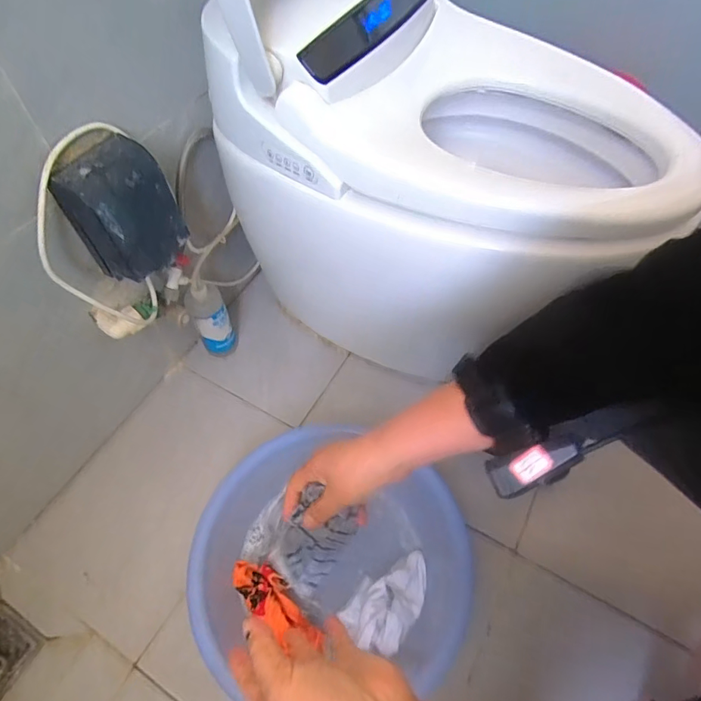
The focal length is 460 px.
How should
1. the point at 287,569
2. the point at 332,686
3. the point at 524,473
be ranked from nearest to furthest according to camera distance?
1. the point at 332,686
2. the point at 524,473
3. the point at 287,569

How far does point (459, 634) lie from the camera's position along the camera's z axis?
0.667 meters

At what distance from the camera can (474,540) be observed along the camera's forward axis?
72.5 cm

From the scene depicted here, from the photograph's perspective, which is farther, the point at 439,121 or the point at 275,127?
the point at 439,121

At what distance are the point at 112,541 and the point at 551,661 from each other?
673mm

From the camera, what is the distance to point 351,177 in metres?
0.549

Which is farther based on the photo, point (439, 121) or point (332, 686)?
point (439, 121)

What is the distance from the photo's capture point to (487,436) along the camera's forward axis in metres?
0.371

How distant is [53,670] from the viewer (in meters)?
0.639

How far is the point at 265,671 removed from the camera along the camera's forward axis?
27.6cm

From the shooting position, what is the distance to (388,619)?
622mm

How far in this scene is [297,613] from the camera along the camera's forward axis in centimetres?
64.8

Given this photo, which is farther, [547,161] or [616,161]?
[547,161]

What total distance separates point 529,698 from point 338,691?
0.526 m

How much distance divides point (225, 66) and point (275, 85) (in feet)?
0.260

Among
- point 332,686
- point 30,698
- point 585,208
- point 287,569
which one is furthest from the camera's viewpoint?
point 30,698

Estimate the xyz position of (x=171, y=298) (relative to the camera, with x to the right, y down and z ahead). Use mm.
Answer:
(-290, -84, 750)

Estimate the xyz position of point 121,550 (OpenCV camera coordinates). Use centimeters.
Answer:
(-35.7, 31.2, 72.3)

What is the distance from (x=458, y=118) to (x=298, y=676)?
2.541 feet

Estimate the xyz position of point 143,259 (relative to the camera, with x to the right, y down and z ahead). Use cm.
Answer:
(-27.1, -12.0, 60.7)

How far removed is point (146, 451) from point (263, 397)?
0.218 m

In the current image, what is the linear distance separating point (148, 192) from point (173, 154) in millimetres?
176

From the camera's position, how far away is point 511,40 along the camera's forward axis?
26.40 inches
